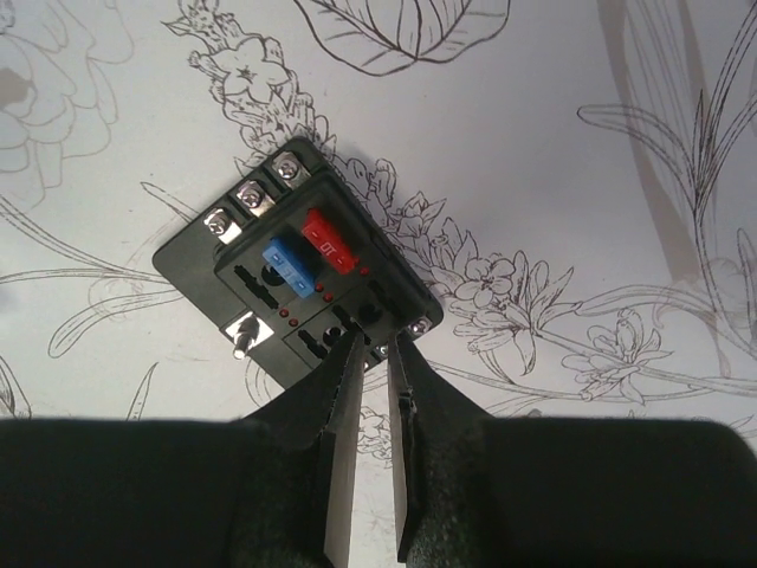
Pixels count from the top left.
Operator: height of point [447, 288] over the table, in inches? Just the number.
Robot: 0.0
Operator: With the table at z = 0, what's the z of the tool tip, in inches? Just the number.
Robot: 1.2
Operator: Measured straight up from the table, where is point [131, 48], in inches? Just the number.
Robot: 0.0
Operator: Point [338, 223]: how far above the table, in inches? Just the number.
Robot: 0.6
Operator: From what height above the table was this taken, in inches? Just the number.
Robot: 6.2
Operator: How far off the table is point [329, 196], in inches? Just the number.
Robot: 0.6
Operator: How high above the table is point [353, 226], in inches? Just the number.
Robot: 0.6
